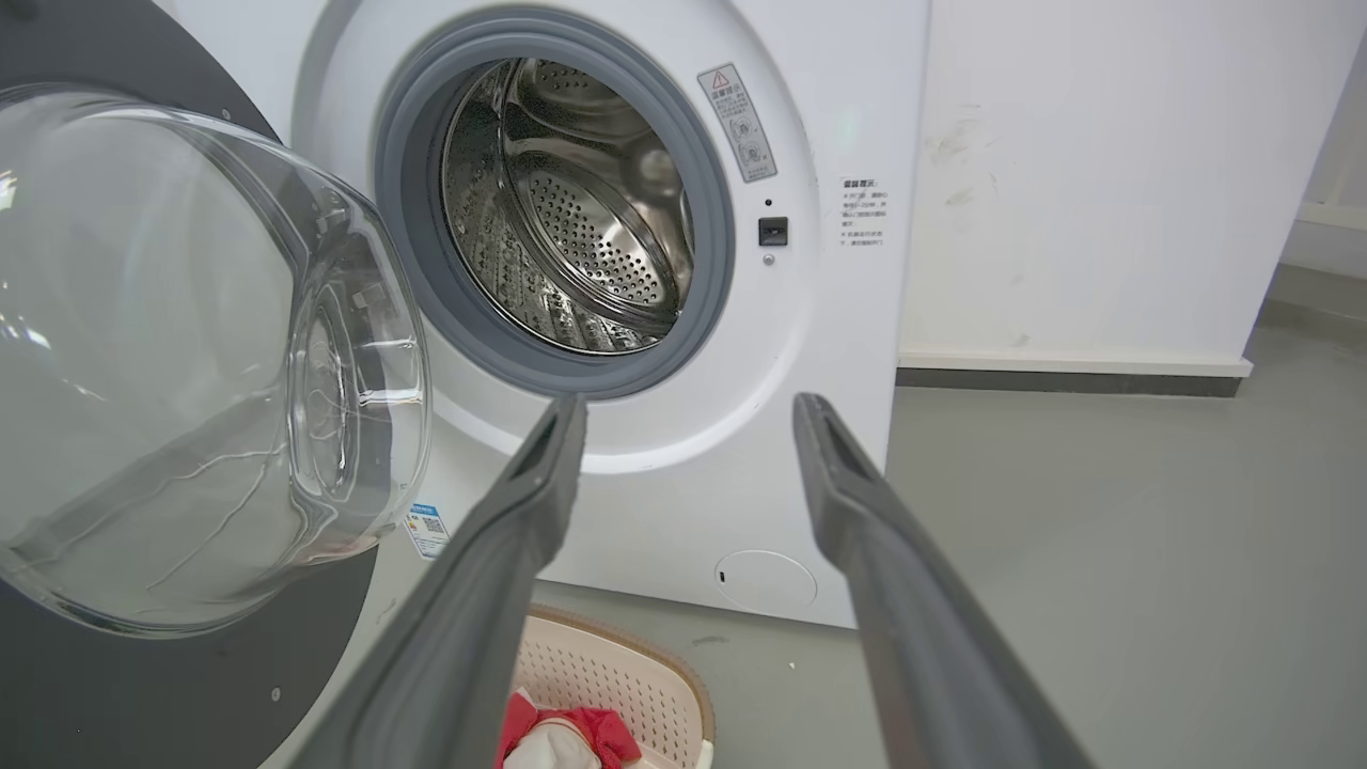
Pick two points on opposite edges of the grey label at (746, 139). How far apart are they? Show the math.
Real size: about 8.3 cm
Edge pixels: (714, 68), (765, 179)
Apparent size = sqrt((765 - 714)^2 + (179 - 68)^2) = 122 px
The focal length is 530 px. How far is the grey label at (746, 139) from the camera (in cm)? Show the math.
Depth = focal length * real size / apparent size = 530 * 8.3 / 122 = 36.1 cm
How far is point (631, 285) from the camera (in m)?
0.885
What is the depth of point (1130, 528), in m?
0.710
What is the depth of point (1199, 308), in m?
0.863
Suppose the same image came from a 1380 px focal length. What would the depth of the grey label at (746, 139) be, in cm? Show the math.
Depth = focal length * real size / apparent size = 1380 * 8.3 / 122 = 93.9 cm
